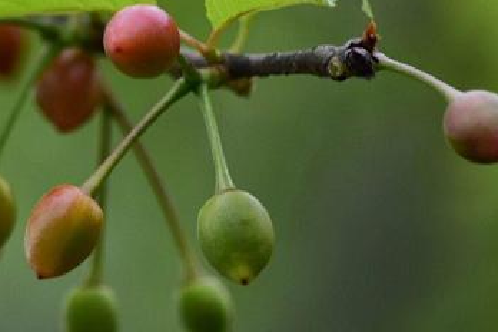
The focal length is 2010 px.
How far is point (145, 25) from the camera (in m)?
0.217
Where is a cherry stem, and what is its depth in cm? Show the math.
Pixel: (158, 192)
Opposite edges: (108, 90), (196, 275)
Size in pixels = sqrt((196 - 108)**2 + (275 - 90)**2) = 205 px
Physical size ~ 2.7 cm
Depth = focal length * physical size / size in pixels = 2010 * 2.7 / 205 = 26.5 cm
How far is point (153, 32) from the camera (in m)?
0.216
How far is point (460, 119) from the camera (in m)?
0.207
